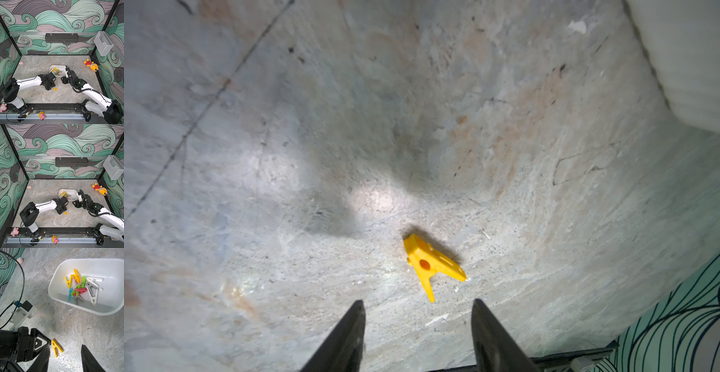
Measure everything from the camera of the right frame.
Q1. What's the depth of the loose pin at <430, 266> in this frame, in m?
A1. 0.134m

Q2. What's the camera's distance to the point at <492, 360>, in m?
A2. 0.071m

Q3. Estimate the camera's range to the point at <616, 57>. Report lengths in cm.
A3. 11.3cm

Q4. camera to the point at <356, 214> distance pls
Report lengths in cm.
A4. 11.2cm

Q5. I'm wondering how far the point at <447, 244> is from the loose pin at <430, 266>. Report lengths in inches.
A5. 0.8in

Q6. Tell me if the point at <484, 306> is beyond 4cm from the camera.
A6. yes

